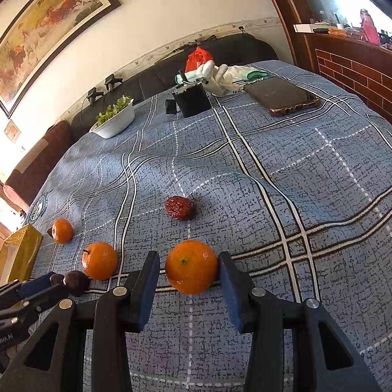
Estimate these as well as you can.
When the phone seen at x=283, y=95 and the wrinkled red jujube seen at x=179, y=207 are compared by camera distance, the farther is the phone.
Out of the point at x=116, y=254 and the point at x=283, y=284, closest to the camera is the point at x=283, y=284.
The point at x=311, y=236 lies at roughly 10.0 cm from the camera.
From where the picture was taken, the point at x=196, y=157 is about 22.2 cm away.
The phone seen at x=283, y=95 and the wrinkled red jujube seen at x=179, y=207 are 22.4 cm apart.
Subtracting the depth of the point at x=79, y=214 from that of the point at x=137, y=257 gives -8.8 cm.
